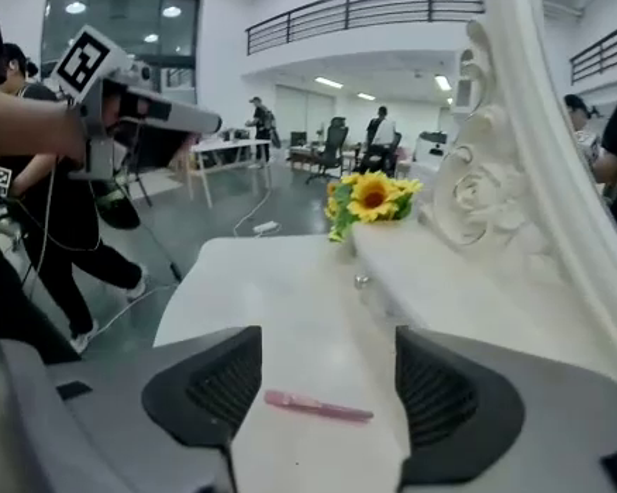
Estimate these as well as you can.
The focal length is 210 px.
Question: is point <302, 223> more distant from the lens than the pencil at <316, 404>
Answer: yes

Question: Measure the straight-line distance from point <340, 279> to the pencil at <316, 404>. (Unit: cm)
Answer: 20.8 cm

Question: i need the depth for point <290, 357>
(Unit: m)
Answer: 0.244 m

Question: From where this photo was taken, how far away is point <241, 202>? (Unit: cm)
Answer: 273.3 cm

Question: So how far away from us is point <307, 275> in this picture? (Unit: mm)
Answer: 373 mm

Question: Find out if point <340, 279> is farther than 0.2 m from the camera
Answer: yes

